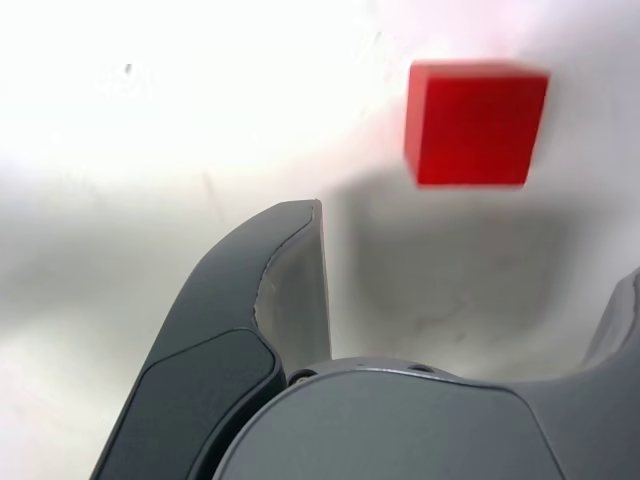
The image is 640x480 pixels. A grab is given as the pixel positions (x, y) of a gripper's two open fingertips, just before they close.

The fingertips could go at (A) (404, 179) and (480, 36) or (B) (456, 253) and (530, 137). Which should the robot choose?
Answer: A

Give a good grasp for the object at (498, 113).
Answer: [[404, 181], [524, 36]]

